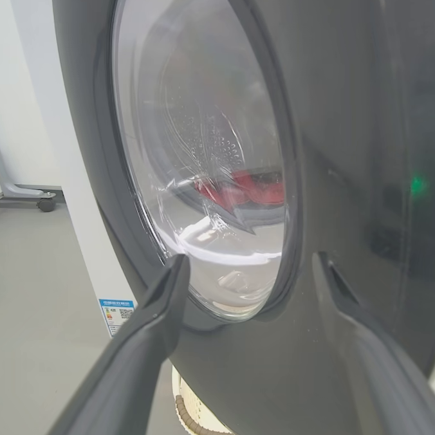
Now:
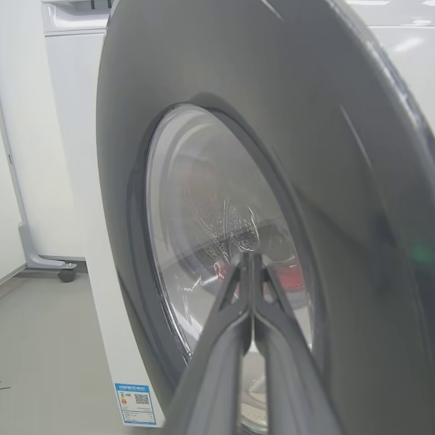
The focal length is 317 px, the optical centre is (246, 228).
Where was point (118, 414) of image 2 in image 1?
[104, 328]
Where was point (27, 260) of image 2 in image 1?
[3, 190]
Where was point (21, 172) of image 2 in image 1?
out of view
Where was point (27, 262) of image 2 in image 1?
[3, 191]
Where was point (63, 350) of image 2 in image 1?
[47, 275]
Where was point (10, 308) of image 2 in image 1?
out of view
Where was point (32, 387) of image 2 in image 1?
[17, 308]
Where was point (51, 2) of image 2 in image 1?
out of view
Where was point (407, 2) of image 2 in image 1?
out of view
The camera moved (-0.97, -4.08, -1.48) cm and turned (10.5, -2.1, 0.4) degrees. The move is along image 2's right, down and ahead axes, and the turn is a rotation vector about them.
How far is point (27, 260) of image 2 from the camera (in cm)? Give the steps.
In image 1: (3, 190)
Lens distortion: too large to triangulate
Estimated depth ~ 105.5 cm
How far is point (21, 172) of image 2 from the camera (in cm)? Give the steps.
In image 1: out of view, so can't triangulate
Estimated depth ~ 97.7 cm
